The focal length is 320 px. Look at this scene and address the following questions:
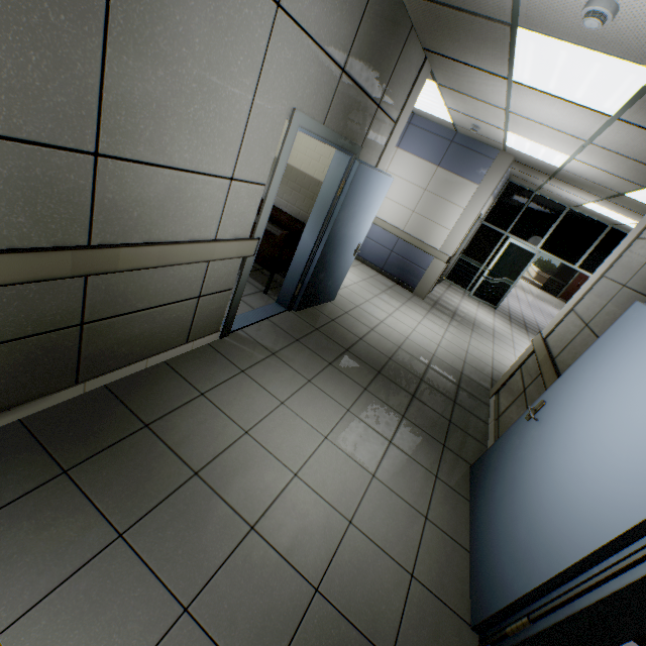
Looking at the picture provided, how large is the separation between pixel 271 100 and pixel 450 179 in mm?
5710

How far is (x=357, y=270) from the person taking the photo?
7496 mm

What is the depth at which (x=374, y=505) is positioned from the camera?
8.13 feet

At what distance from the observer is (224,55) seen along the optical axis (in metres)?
1.77

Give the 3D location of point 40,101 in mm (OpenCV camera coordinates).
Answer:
(-1110, -871, 1271)

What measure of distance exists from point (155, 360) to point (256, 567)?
68.2 inches

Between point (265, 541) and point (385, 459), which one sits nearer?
point (265, 541)

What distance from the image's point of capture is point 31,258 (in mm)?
1506

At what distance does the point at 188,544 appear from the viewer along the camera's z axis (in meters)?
1.79

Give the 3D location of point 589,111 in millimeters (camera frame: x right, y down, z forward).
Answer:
(2509, -1987, 3035)

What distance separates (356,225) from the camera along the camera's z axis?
4398 millimetres

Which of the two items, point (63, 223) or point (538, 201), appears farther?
point (538, 201)

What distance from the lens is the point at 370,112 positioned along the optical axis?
337 cm

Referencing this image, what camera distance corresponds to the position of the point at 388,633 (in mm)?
1823

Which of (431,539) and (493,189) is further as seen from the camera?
(493,189)

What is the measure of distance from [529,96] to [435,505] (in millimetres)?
4101

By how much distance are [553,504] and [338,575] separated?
1369 mm

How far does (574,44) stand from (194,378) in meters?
3.78

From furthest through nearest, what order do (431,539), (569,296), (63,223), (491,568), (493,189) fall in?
1. (569,296)
2. (493,189)
3. (431,539)
4. (491,568)
5. (63,223)

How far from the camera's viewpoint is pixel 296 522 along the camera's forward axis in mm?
2127

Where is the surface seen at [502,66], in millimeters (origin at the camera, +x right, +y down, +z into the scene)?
(1661, -2381, 2994)

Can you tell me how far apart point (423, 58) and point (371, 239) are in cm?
436

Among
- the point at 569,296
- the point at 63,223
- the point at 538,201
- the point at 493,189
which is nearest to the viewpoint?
the point at 63,223
